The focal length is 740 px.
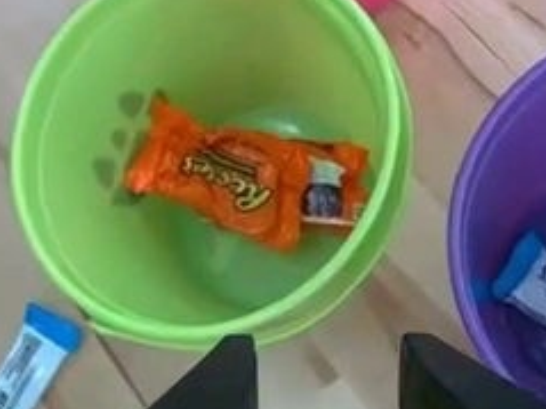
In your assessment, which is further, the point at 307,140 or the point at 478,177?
the point at 307,140

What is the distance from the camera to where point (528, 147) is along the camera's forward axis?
28.5 cm

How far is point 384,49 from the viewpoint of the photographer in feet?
0.839

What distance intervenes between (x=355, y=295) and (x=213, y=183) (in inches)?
3.36

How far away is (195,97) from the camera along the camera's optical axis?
36.2 centimetres

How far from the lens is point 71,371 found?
1.245 ft

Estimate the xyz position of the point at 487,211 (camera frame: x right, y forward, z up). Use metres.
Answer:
(0.082, 0.285, -0.003)

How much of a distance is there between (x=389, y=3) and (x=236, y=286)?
165mm

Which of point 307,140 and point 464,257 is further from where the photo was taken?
point 307,140

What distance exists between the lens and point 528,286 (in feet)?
1.055

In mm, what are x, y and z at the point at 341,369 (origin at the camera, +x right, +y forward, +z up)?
(32, 347, -77)

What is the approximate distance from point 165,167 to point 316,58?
87 millimetres

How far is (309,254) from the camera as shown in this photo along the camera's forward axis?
356mm

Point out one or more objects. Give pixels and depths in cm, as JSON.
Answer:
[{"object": "orange candy", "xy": [231, 172], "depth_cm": 34.4}, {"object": "green cup", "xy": [62, 215], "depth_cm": 29.5}]

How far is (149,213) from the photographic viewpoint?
0.362 m

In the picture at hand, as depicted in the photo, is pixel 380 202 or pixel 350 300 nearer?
pixel 380 202

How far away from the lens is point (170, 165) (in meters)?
0.351

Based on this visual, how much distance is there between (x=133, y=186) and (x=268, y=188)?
2.47 inches
